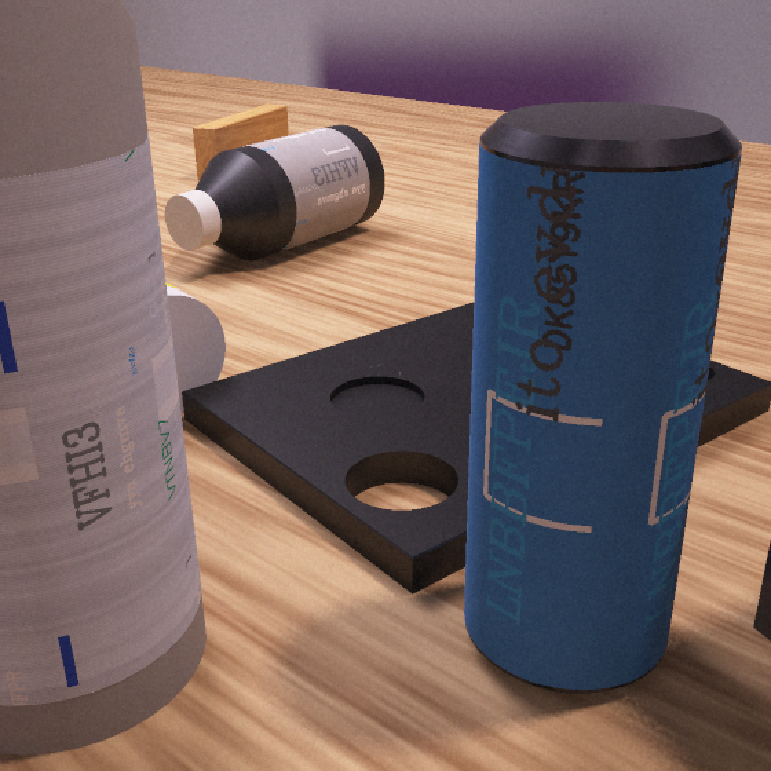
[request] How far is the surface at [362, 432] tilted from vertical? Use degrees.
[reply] 90
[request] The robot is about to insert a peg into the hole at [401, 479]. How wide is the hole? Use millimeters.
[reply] 36
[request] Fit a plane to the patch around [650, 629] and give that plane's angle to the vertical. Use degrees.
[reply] 0
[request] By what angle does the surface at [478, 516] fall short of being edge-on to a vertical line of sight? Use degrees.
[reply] 0
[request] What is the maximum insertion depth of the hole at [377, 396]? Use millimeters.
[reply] 3
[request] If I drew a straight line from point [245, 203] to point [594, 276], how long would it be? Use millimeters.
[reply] 353
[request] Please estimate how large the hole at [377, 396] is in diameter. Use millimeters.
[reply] 36
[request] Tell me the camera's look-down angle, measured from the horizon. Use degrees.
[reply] 26
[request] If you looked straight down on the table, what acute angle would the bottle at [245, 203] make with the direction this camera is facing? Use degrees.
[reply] 38
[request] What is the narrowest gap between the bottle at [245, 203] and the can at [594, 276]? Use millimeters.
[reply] 290
